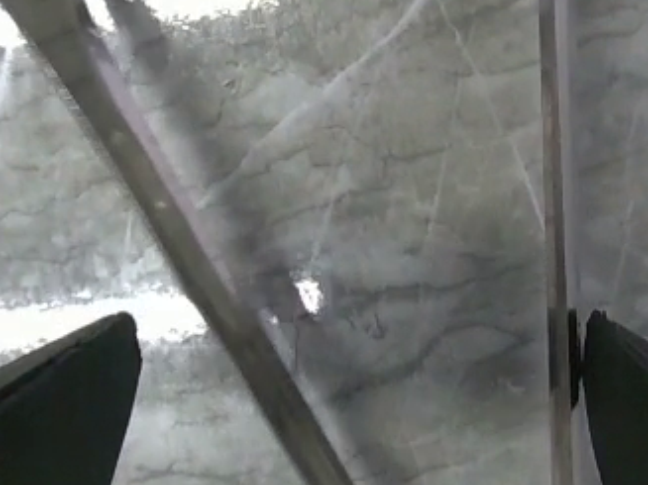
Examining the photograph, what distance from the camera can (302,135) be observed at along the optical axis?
164 millimetres

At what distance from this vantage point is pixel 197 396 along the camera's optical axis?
18.3 centimetres

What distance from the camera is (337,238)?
16.8cm

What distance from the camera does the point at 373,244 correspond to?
168 mm

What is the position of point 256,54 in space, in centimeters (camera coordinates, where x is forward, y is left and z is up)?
(16.2, 1.4, 3.9)

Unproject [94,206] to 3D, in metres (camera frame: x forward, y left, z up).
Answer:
(0.175, 0.050, 0.008)

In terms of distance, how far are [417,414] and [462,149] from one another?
61 mm

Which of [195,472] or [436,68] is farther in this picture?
[195,472]

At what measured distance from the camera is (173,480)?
0.620 feet

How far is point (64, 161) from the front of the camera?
0.570 ft

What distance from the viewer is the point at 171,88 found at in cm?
16.6

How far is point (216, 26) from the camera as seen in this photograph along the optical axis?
6.37 inches

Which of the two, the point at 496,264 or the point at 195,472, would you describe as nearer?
the point at 496,264

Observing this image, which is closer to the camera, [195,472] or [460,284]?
[460,284]

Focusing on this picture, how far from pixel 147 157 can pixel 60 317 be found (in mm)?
44

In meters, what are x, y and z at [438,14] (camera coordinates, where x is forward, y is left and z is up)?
(0.154, -0.023, 0.046)

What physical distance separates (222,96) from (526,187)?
6.6 centimetres

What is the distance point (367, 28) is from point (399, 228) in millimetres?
42

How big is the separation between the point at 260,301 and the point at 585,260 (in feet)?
0.233

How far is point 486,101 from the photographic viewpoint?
157 millimetres
